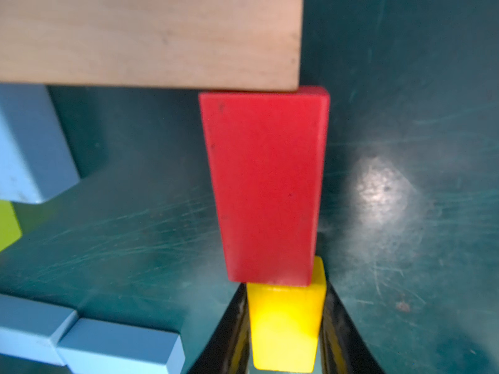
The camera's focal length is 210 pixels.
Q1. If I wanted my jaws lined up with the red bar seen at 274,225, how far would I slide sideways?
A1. Something like 0.5 cm left.

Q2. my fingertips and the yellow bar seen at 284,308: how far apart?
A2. Estimated at 1.9 cm.

